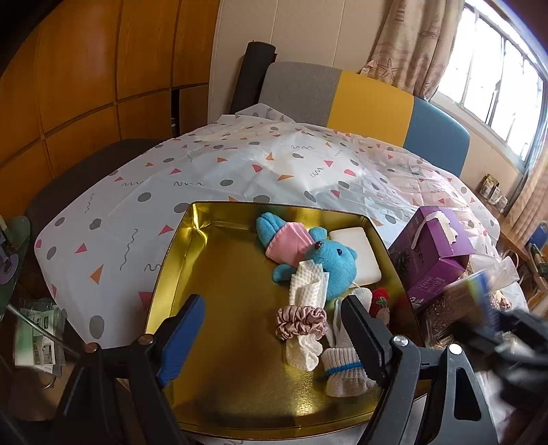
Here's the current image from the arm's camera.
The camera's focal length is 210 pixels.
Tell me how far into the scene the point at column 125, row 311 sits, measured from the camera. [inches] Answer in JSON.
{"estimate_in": 8.0}

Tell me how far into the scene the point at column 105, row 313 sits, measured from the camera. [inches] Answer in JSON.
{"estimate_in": 7.6}

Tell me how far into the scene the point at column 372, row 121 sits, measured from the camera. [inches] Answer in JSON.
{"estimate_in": 31.5}

